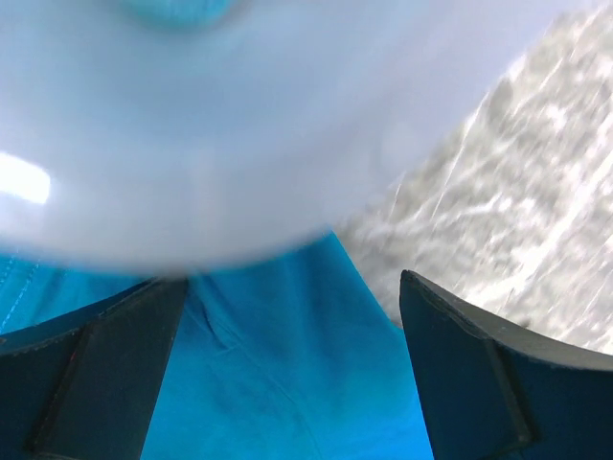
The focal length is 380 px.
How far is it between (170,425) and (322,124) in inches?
6.06

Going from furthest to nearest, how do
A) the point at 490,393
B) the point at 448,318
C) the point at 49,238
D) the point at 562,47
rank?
1. the point at 562,47
2. the point at 49,238
3. the point at 448,318
4. the point at 490,393

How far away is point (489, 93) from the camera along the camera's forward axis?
16.2cm

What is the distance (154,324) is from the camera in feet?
0.396

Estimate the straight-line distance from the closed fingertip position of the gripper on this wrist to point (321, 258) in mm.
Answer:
23

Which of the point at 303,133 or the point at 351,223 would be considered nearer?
the point at 303,133

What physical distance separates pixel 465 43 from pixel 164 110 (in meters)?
0.122

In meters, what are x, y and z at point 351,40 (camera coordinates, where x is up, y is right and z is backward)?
(0.071, 0.017, -0.138)

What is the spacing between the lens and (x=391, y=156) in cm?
16.0

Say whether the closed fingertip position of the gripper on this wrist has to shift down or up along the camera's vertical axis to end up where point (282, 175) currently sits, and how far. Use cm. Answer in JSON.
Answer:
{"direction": "up", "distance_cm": 4.0}

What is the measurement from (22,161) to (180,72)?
0.060m

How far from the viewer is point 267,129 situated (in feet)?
0.466

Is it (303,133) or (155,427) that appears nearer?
(303,133)

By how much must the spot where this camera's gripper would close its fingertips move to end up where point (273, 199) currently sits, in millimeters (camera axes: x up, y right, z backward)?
(31, -7, -4)

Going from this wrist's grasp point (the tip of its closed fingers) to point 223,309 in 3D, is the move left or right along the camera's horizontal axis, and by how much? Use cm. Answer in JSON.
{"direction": "left", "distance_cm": 3.0}

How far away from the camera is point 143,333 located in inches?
4.44

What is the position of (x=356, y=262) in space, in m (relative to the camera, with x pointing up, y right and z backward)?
(-0.014, 0.024, -0.175)

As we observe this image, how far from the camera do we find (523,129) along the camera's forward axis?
17.4 cm

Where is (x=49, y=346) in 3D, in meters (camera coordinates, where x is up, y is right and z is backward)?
(-0.022, -0.050, -0.073)

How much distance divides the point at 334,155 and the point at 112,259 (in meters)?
0.096

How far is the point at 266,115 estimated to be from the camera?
5.51 inches

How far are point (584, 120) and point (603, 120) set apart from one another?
1.2 centimetres

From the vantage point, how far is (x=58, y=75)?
0.117m

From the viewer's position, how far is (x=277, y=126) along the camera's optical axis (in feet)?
0.468

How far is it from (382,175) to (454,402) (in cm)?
9.7

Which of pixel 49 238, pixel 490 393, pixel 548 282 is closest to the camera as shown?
pixel 490 393

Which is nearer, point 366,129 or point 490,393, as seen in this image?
point 490,393
